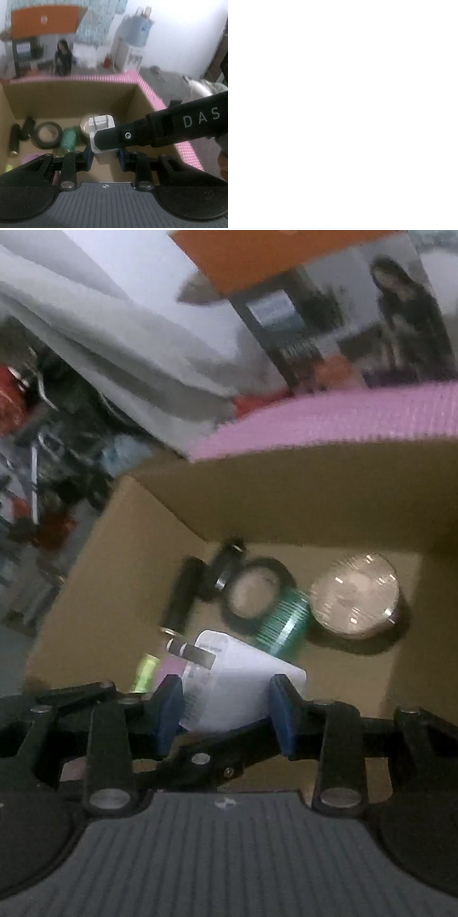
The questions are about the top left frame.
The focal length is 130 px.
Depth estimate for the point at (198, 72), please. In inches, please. 90.6 inches, roughly.
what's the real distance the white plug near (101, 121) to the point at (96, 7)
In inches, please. Best guess: 59.5 inches.
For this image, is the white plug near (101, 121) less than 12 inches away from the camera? Yes.
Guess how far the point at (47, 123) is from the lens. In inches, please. About 10.6 inches.
